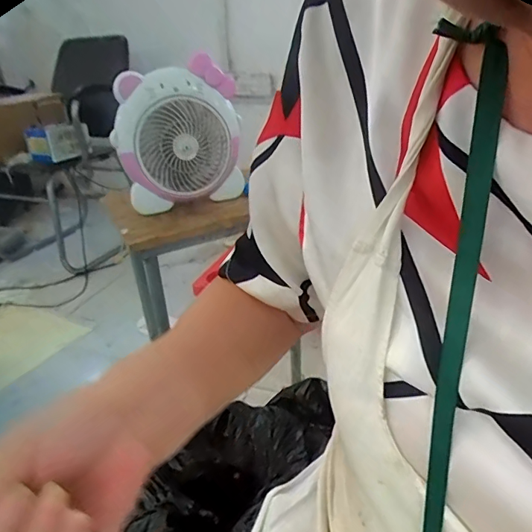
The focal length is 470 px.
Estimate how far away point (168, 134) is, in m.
0.89
